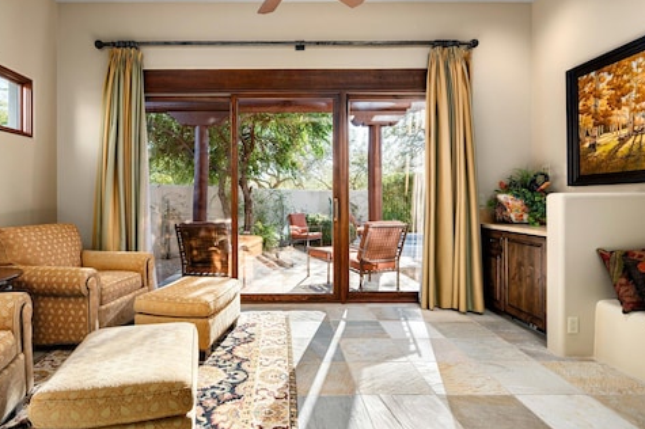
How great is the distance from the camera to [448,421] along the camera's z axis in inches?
92.2

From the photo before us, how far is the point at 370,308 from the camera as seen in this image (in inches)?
181

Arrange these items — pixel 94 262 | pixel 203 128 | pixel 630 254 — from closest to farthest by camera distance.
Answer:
1. pixel 630 254
2. pixel 94 262
3. pixel 203 128

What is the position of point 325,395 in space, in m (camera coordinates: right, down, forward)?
(0.01, 1.07, 2.57)

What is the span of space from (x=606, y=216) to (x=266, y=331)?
2.76 metres

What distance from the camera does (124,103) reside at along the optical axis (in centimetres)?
429

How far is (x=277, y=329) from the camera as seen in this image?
3771mm

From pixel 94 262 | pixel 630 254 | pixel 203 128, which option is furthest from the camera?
pixel 203 128

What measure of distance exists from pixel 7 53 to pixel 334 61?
10.3 feet

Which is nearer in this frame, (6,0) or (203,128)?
(6,0)

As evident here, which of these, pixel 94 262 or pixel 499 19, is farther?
pixel 499 19

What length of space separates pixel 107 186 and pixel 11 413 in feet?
8.36

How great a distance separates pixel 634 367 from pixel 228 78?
13.8 feet

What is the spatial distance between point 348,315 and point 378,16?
10.4ft

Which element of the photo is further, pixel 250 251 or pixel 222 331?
pixel 250 251

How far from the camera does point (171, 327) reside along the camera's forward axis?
232 cm

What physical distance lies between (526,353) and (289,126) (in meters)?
3.06

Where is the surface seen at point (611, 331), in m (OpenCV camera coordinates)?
(2.00, 0.81, 3.20)

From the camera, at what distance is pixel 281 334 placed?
363 centimetres

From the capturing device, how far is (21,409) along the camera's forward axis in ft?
7.40

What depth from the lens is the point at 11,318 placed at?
84.0 inches

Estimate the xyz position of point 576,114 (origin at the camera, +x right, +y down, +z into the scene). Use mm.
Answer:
(2263, -906, 4026)

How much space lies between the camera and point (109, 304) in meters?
3.34
